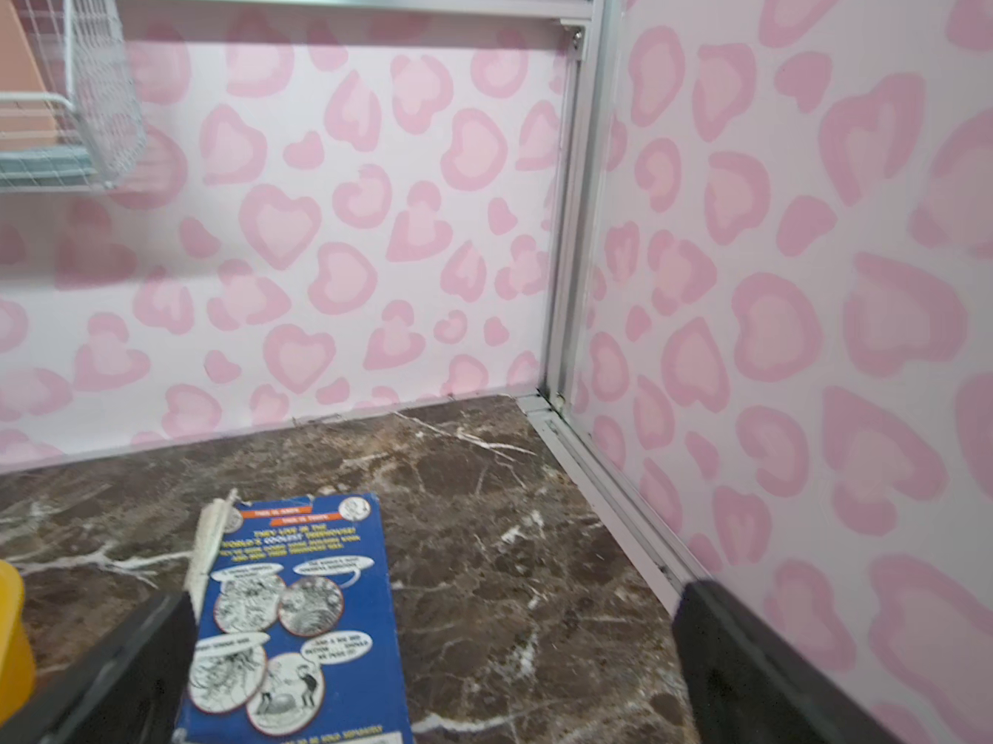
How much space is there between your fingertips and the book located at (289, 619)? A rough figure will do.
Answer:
~24 centimeters
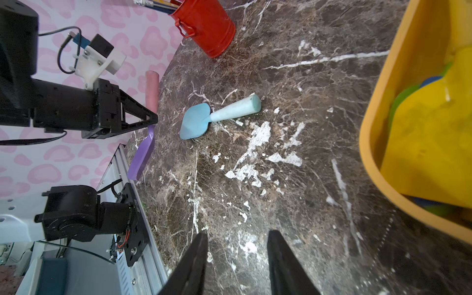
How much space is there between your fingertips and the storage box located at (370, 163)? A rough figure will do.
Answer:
~10 centimeters
